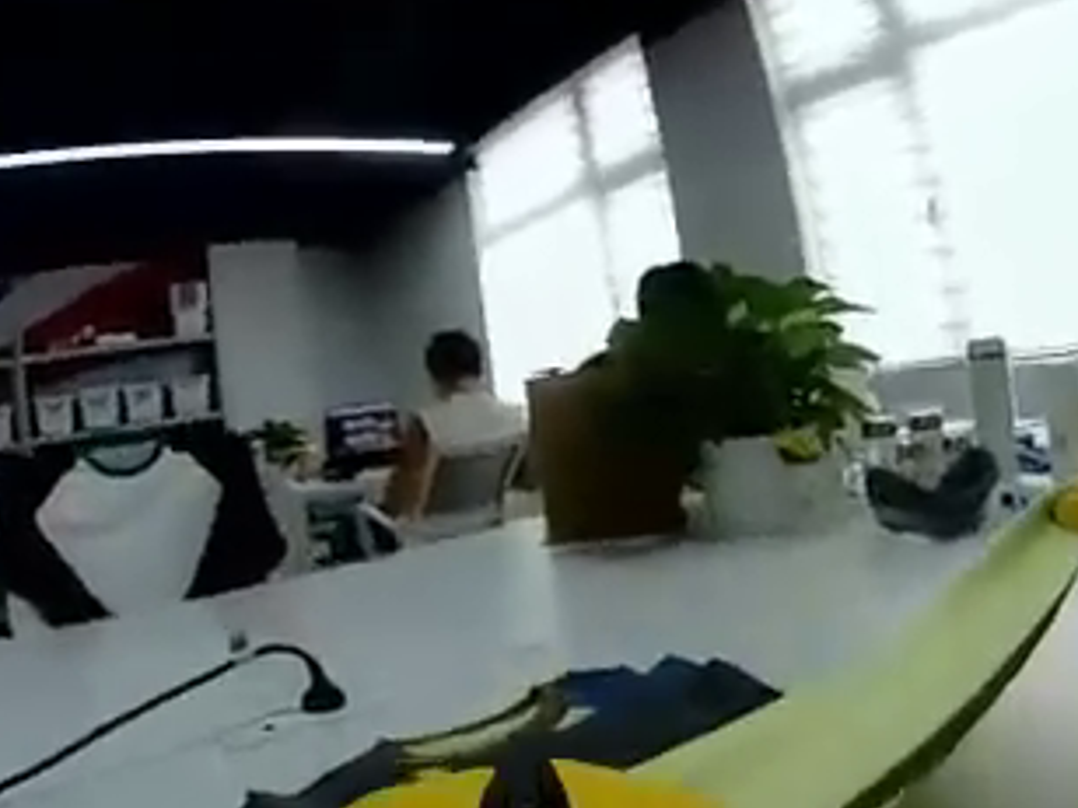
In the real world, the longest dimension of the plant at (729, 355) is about 0.336 meters.
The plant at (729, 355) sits 0.938 meters from the camera.
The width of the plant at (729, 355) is 0.220 meters.
